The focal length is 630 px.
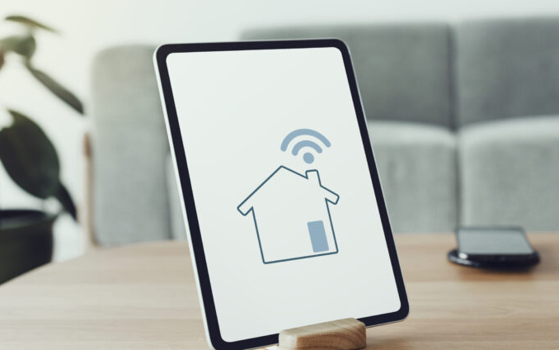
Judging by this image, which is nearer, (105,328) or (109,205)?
(105,328)

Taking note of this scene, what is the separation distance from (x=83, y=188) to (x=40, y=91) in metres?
0.86

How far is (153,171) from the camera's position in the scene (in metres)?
1.79

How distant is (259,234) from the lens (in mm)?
453

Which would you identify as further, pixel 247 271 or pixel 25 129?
pixel 25 129

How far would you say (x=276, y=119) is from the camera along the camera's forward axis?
0.49 m

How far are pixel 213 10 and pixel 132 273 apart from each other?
2016 mm

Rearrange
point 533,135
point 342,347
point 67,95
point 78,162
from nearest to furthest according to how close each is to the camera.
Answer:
point 342,347
point 533,135
point 67,95
point 78,162

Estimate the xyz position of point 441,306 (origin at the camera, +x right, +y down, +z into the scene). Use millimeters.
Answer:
(133, 108, 516)

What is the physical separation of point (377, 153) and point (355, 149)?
1180 millimetres

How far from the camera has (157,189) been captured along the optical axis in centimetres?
180

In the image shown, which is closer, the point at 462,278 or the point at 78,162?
the point at 462,278

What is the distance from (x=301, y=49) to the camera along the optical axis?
52 cm

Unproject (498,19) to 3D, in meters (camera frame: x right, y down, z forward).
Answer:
(0.74, -0.53, 2.13)

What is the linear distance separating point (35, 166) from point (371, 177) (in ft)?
4.88

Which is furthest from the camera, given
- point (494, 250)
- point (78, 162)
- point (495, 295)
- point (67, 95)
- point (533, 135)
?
point (78, 162)

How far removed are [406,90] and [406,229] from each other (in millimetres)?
641

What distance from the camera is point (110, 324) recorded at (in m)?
0.49

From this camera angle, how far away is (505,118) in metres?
2.13

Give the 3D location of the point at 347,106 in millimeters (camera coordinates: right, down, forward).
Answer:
(56, -56, 519)

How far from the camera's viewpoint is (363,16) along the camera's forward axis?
2445 mm

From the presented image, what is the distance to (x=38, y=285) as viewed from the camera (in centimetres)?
60

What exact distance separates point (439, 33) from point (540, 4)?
0.53m
